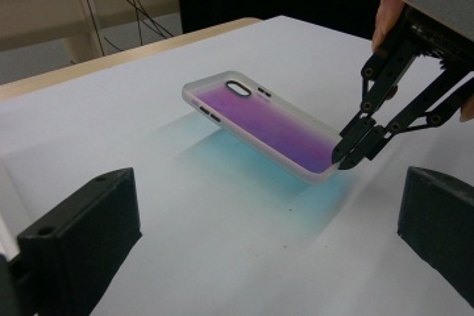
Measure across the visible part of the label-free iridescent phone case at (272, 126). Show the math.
Physical size ≈ 14.5 cm
Edges: (196, 80), (331, 162)
Apparent size = sqrt((331 - 196)^2 + (162 - 80)^2) = 158 px
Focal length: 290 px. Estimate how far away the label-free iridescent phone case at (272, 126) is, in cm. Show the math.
Distance from the camera = focal length * physical size / apparent size = 290 * 14.5 / 158 = 26.6 cm
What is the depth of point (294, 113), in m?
0.282
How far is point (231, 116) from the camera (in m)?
0.245
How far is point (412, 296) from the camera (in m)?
0.185
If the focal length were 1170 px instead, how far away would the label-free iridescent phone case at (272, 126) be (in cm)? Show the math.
Distance from the camera = focal length * physical size / apparent size = 1170 * 14.5 / 158 = 107.4 cm
